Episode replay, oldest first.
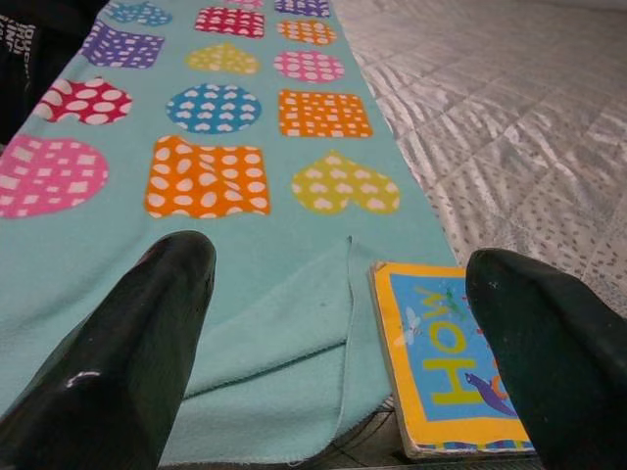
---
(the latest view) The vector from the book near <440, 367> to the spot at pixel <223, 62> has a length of 606 mm.
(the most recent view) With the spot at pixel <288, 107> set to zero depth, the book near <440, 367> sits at -296 mm.
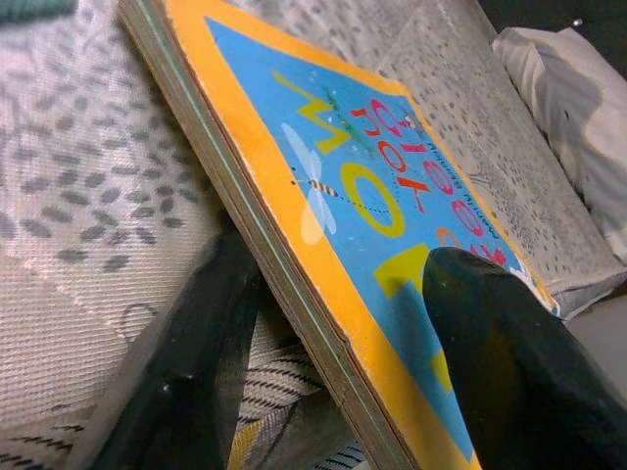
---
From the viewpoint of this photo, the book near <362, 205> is 127 mm away.
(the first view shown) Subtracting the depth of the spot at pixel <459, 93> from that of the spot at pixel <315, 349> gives -414 mm.
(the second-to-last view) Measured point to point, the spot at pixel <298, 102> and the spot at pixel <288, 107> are 25 mm apart.
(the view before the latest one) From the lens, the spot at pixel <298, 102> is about 627 mm away.
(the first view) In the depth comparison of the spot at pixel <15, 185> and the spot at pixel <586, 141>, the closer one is the spot at pixel <15, 185>.
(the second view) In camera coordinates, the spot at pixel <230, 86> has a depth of 107 mm.
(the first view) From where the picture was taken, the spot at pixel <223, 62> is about 685 mm away.
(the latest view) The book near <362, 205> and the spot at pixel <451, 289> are 46 mm apart.
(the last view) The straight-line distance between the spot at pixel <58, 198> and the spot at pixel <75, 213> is 5 mm.
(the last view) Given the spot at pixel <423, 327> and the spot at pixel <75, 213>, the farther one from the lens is the spot at pixel <423, 327>.
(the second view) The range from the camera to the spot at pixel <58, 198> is 85 mm.
